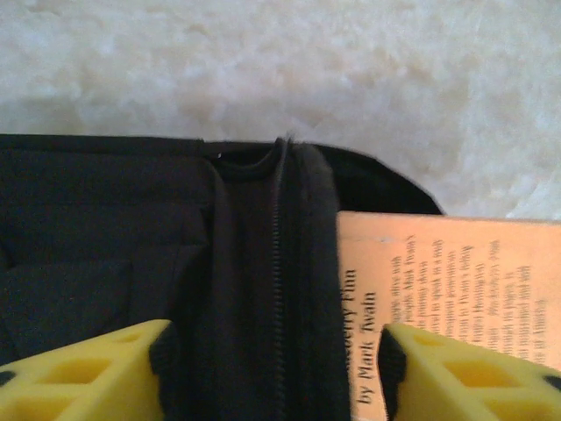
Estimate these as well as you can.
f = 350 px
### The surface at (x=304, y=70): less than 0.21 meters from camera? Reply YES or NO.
NO.

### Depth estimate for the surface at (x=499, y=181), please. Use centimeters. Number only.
41.6

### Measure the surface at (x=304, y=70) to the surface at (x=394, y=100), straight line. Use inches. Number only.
4.5

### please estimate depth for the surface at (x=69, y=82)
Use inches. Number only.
13.8

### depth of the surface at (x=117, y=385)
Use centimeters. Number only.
6.3

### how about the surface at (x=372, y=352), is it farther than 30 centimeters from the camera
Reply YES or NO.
NO.

